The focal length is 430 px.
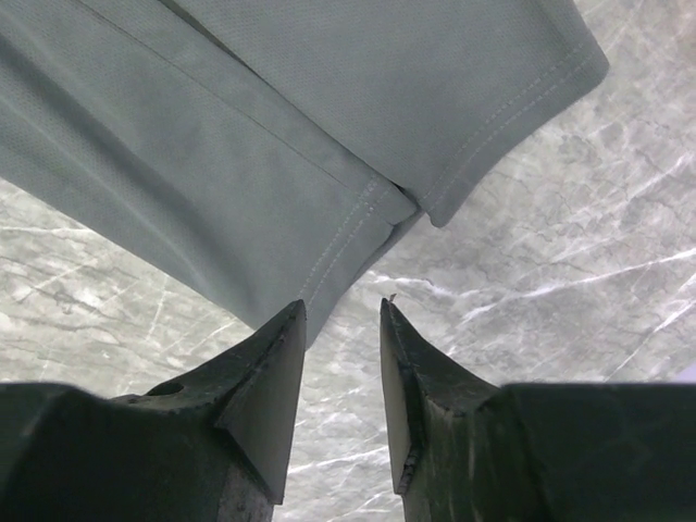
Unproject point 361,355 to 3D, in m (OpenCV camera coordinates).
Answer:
(0.003, 0.059, 0.261)

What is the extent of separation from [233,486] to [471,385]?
0.045 m

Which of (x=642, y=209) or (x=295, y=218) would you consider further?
(x=642, y=209)

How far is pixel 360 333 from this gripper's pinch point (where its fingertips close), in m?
0.107

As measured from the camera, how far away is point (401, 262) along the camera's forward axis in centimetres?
23.2

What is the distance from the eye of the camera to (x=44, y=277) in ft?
0.677

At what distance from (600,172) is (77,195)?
0.255 meters

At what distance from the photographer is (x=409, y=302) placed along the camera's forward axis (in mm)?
247

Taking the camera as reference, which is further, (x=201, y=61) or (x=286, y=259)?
(x=286, y=259)

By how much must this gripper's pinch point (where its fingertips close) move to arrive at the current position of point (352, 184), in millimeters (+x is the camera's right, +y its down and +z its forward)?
(4, -54, 56)

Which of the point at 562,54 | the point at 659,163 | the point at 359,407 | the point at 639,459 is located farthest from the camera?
the point at 359,407

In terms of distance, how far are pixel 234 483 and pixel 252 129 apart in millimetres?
151

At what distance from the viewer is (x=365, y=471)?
0.319 metres

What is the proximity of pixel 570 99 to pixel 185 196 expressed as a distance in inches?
6.97

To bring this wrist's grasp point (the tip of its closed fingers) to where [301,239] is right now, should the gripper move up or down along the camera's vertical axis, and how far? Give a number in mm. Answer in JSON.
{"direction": "up", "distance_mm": 28}

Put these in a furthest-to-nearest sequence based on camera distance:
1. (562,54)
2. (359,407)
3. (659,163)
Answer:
1. (359,407)
2. (659,163)
3. (562,54)

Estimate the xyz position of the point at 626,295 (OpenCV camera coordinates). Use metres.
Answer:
(0.172, 0.023, 0.269)

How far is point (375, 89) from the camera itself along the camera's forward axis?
186 millimetres

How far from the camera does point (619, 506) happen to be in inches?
1.13

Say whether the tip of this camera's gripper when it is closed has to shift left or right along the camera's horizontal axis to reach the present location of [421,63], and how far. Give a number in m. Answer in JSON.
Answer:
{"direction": "right", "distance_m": 0.033}

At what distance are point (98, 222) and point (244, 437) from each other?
16.5cm

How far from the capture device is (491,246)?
23.6cm

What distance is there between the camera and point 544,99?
187mm

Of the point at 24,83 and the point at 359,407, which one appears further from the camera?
the point at 359,407

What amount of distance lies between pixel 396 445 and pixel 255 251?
0.141 meters

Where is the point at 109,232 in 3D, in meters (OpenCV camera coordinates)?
(-0.116, -0.012, 0.199)

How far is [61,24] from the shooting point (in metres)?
0.158
